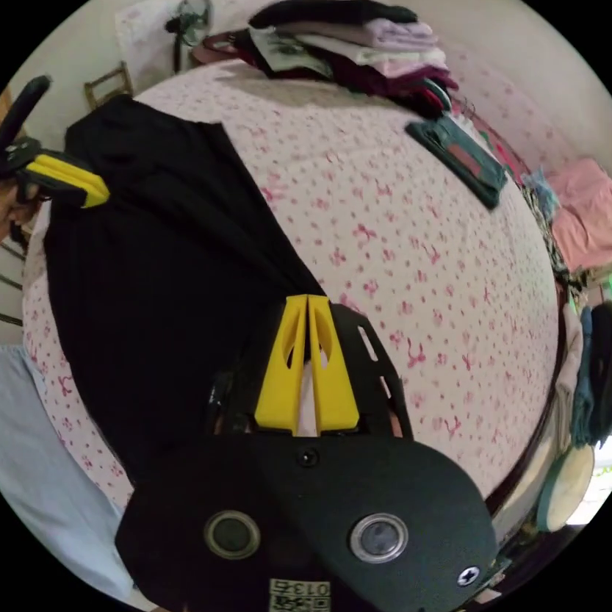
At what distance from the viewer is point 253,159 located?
0.219 m

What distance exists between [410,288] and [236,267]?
182 mm

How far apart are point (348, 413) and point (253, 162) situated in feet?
0.913

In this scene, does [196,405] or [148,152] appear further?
[148,152]

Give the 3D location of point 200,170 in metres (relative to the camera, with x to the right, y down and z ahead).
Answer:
(-0.125, -0.157, 0.190)

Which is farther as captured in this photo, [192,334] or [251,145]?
[251,145]

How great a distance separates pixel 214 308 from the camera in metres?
0.164

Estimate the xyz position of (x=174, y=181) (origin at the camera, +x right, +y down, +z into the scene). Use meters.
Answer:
(-0.152, -0.141, 0.180)

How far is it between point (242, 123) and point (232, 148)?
93 mm

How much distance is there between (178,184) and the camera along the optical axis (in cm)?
18.1

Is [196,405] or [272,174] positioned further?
[272,174]

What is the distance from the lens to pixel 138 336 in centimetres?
14.5

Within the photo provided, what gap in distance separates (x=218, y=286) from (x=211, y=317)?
0.027 metres

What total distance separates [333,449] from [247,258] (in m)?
0.163

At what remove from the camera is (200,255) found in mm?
171

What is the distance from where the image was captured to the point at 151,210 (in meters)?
0.170

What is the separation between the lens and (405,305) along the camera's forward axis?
0.669 ft

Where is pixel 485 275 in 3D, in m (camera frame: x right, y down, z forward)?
(0.279, -0.045, 0.244)

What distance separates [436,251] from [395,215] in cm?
7.1

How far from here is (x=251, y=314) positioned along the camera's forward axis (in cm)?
17.0

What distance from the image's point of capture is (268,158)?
0.731ft
